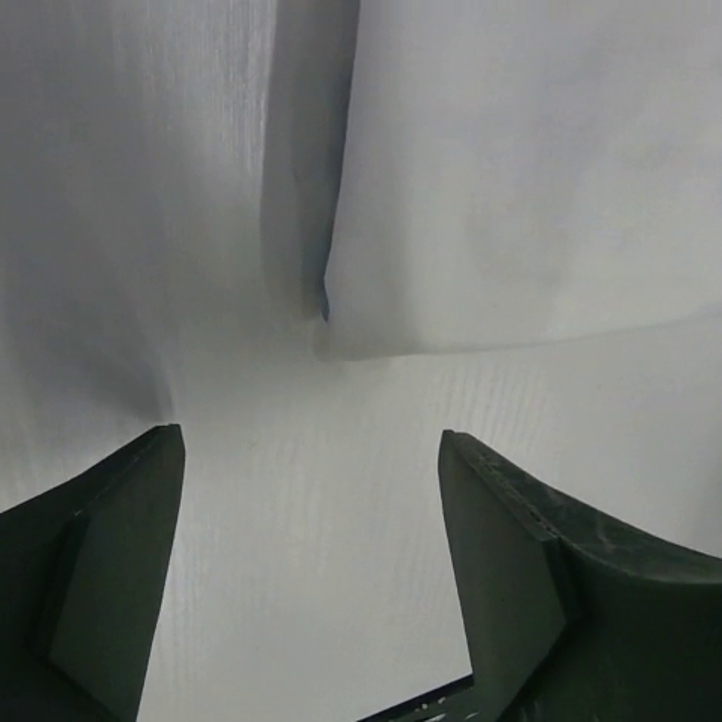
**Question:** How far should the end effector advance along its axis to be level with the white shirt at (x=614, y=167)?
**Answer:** About 1.9in

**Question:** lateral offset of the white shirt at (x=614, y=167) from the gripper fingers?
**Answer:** 2.8in to the right

